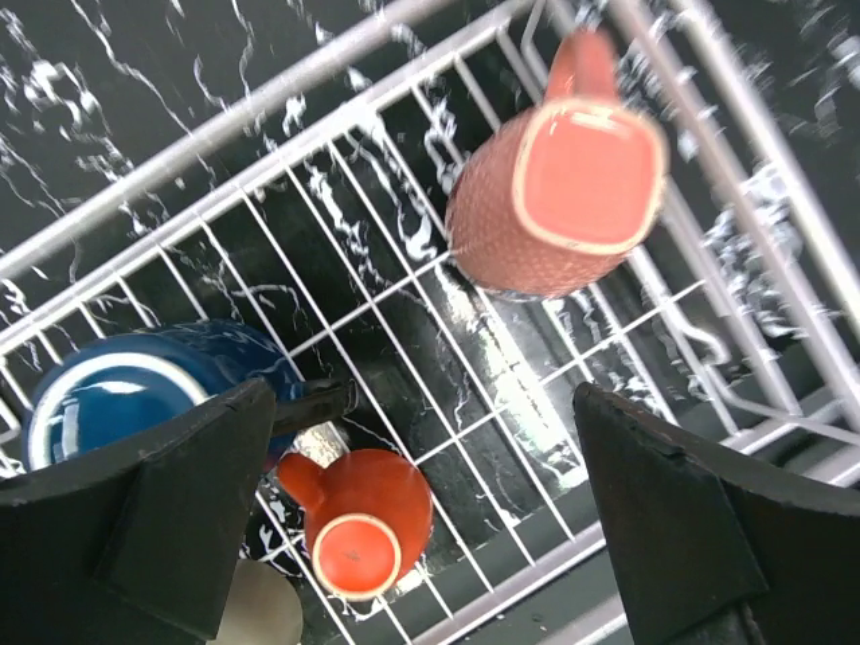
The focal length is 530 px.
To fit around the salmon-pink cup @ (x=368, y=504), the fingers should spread 6.6 cm.
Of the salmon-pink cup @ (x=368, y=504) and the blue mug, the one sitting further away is the salmon-pink cup.
